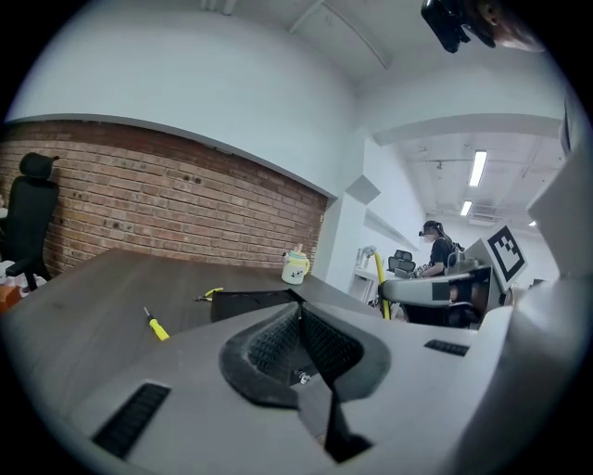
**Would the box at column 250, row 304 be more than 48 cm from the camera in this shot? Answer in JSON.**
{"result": false}

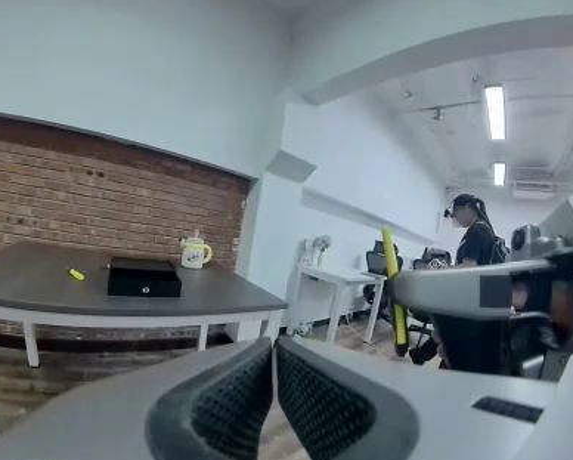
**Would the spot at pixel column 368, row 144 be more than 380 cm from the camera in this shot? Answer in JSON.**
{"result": false}

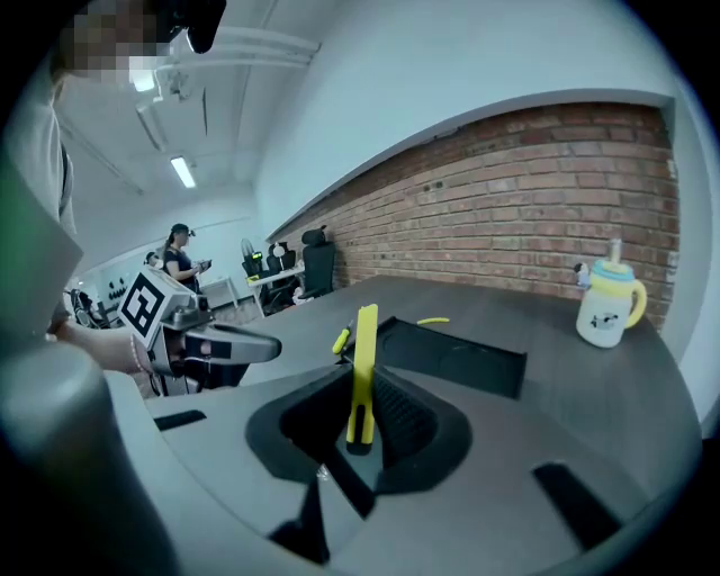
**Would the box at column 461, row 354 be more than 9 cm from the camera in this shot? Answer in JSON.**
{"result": true}

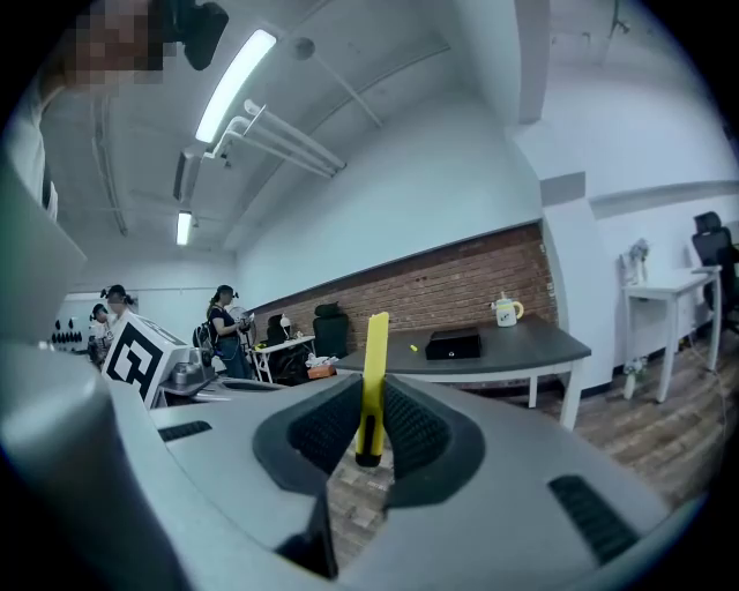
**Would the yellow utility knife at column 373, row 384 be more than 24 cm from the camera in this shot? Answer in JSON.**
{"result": false}

